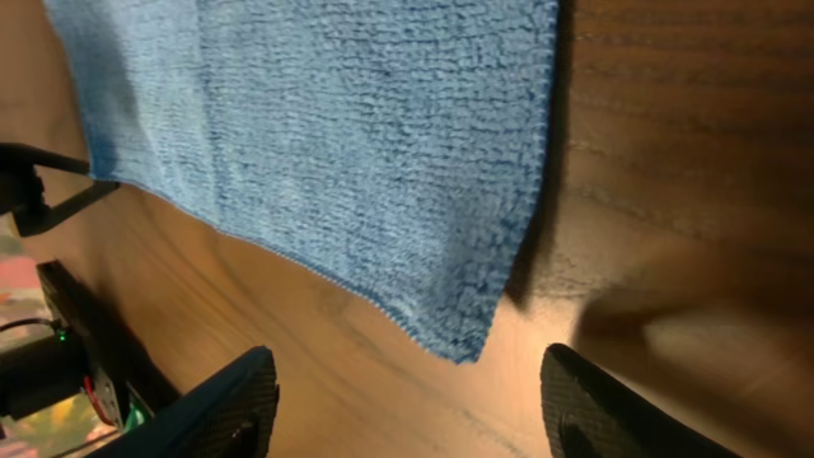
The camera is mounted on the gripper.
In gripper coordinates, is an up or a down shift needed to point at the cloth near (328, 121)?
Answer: up
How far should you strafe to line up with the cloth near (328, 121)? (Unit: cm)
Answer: left: 2.4
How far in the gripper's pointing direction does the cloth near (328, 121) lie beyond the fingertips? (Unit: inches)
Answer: 2.5
